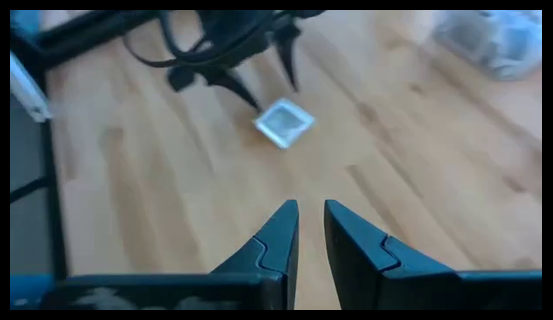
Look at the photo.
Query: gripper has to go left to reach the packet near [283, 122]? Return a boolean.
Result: True
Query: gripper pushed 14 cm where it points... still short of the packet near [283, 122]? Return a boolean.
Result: True
